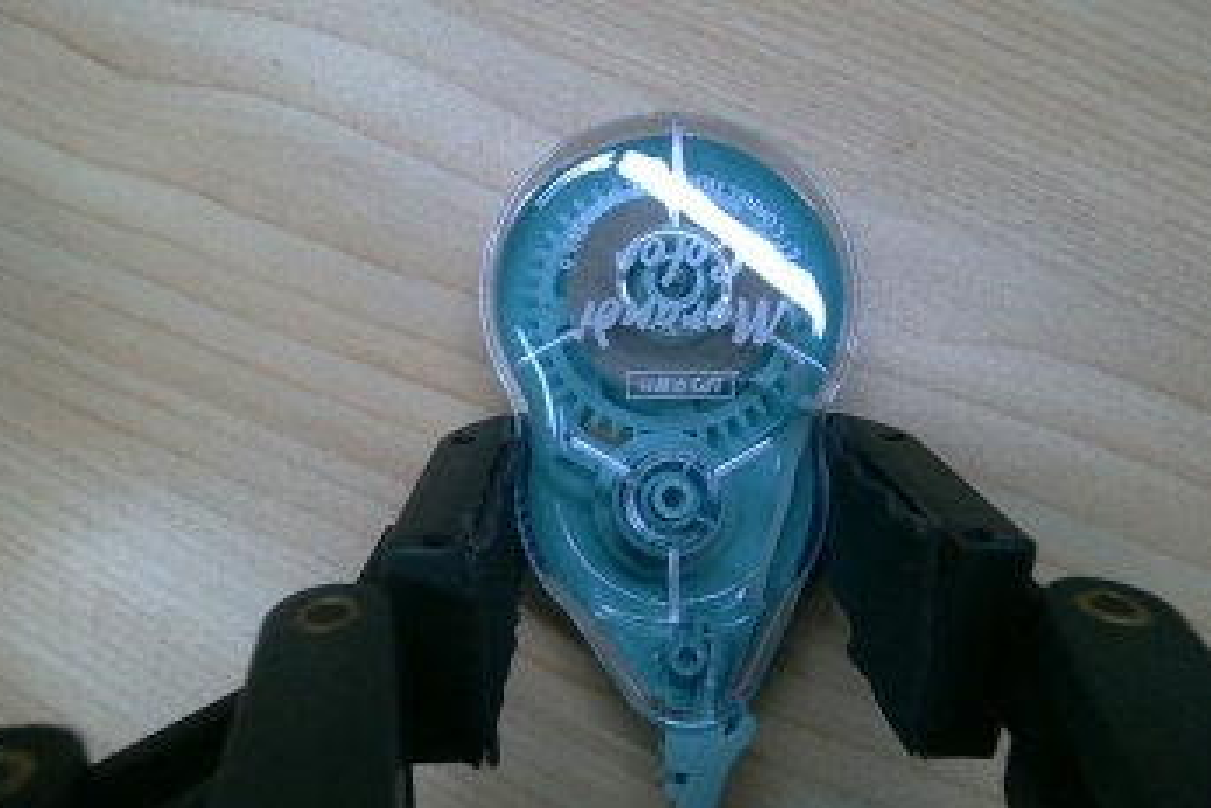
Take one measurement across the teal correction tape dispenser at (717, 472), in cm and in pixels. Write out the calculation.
Physical size ~ 3.5 cm
Edges: (526, 472), (824, 472)
Size in the image = 824 - 526 = 298 px
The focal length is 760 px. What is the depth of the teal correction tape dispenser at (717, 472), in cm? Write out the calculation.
Distance = focal length * physical size / size in the image = 760 * 3.5 / 298 = 8.9 cm
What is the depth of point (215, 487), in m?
0.11
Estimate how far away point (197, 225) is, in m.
0.12
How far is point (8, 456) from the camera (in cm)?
11.3
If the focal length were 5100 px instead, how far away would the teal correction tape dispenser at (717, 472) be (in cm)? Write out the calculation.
Distance = focal length * physical size / size in the image = 5100 * 3.5 / 298 = 59.9 cm
